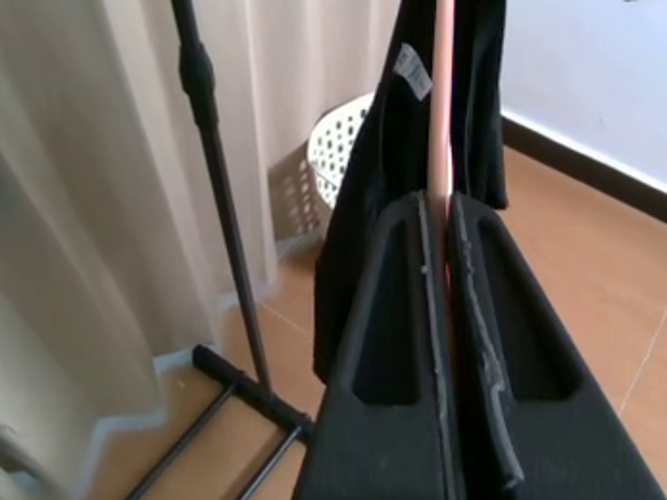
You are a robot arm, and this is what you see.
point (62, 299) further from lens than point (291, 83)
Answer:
no
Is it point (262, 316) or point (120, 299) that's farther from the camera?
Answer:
point (262, 316)
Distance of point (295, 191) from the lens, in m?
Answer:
around 1.43 m
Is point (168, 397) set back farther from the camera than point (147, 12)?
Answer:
yes
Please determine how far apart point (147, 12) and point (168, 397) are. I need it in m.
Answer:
around 0.81 m
